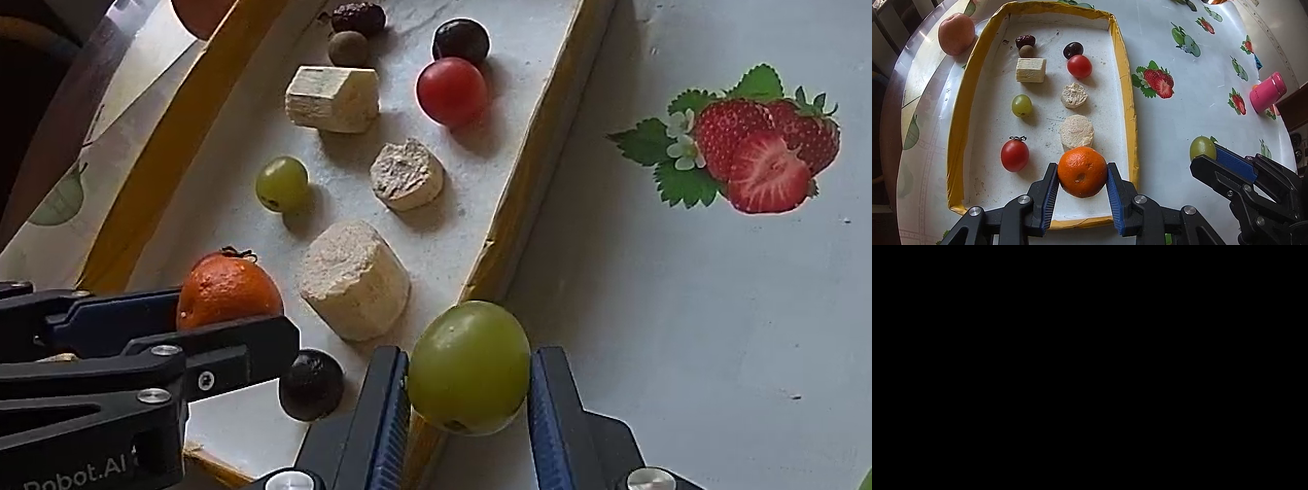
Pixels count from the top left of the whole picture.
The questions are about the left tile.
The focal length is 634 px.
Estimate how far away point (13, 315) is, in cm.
14.9
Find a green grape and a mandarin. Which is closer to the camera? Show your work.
Green grape: pixel (471, 366), depth ≈ 11.4 cm
Mandarin: pixel (229, 289), depth ≈ 17.5 cm
Compare the depths: 11.4 < 17.5
Closer: green grape
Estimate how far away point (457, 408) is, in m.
0.114
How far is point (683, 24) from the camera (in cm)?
27.5
